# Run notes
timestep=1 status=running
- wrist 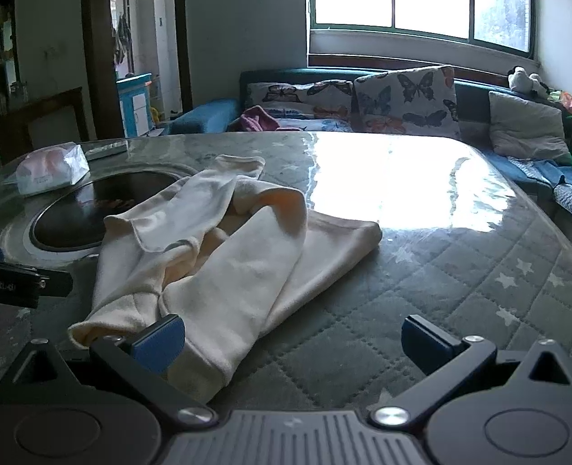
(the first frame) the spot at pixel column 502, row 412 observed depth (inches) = 1.9
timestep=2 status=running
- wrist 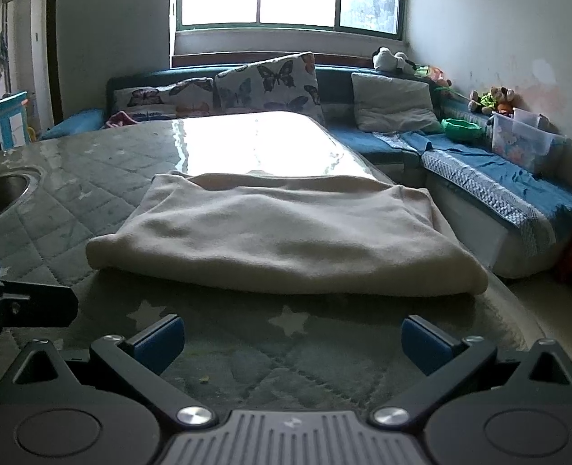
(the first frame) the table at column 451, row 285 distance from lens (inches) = 10.3
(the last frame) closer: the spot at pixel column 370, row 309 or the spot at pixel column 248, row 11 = spot at pixel column 370, row 309
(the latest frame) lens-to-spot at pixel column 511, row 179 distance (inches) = 51.6
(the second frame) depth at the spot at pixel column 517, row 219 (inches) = 42.6
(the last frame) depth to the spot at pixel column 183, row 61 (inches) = 82.7
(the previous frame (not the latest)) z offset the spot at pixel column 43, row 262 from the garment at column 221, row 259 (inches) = 2.8
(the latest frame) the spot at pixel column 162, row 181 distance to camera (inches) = 11.7
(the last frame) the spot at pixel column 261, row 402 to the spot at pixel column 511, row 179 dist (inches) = 63.5
